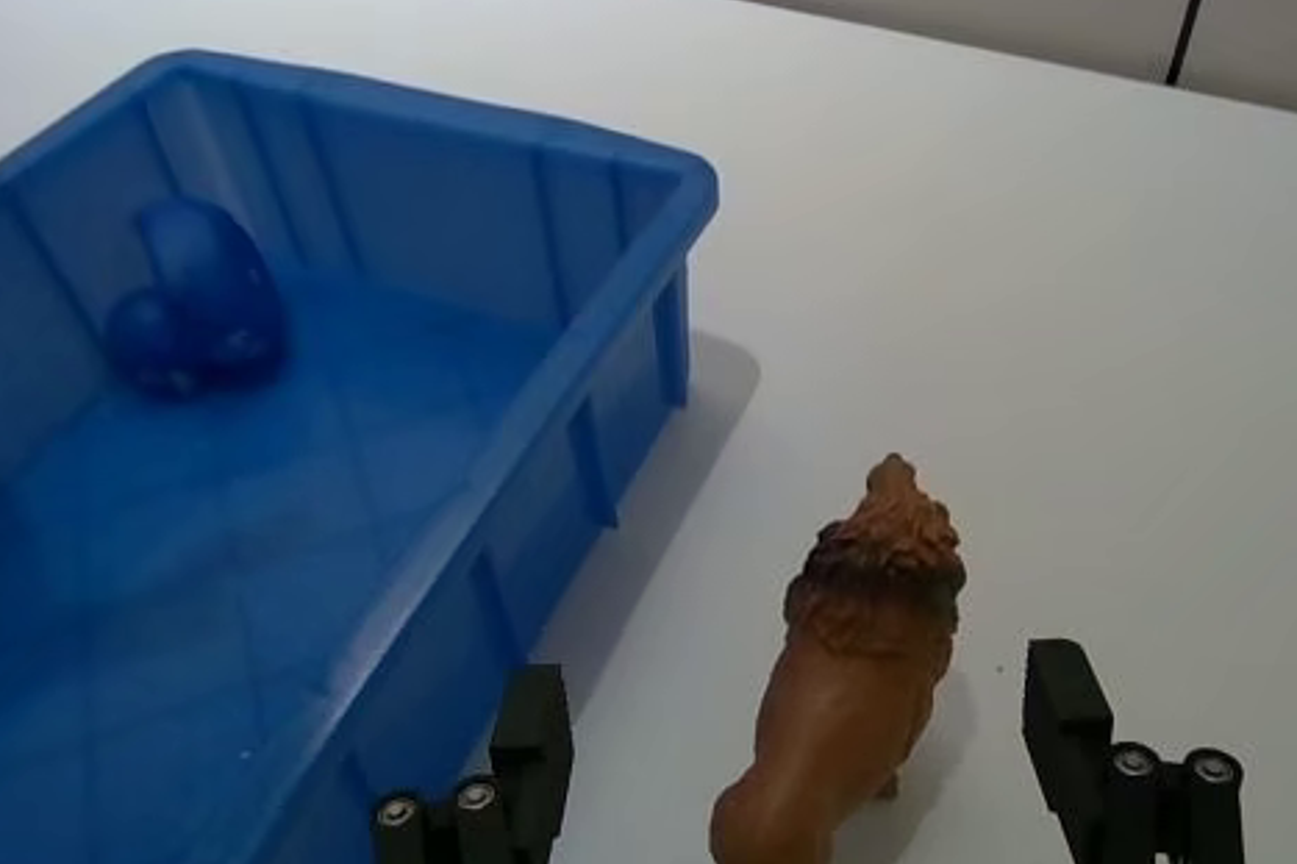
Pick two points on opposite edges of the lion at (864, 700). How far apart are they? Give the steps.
Physical size ≈ 3.1 cm
Edge pixels: (774, 670), (927, 722)
Size in the image = √((927 − 774)² + (722 − 670)²) = 162 px
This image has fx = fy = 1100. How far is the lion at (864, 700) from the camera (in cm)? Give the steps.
Distance from the camera = focal length × physical size ÷ size in the image = 1100 × 3.1 ÷ 162 = 21.0 cm
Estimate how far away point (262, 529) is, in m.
0.28
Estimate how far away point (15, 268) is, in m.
0.28
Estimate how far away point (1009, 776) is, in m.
0.25
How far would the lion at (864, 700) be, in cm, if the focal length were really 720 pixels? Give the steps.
Distance from the camera = focal length × physical size ÷ size in the image = 720 × 3.1 ÷ 162 = 13.8 cm
